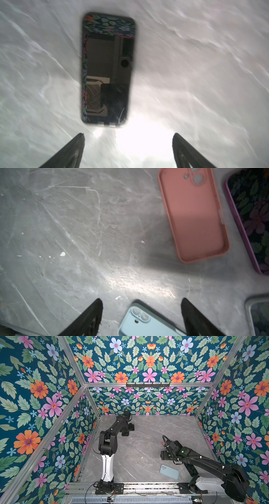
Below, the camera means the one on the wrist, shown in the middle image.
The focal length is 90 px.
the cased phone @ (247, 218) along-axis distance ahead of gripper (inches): 3.0
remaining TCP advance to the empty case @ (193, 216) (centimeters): 9.8
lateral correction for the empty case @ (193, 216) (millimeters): 89 right
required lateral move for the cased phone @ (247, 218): right
